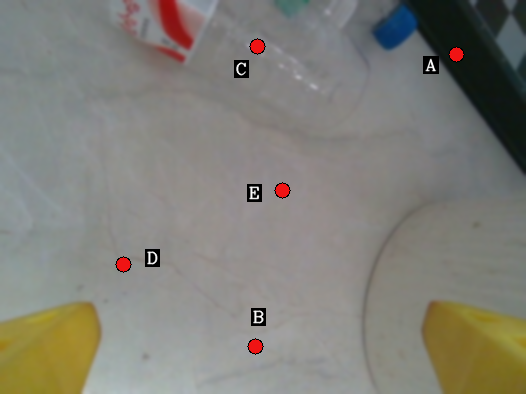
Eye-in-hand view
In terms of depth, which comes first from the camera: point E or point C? Point C.
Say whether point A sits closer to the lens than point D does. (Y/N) N.
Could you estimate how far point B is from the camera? 0.234 meters.
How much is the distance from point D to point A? 0.354 meters.
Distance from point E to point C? 0.102 meters.
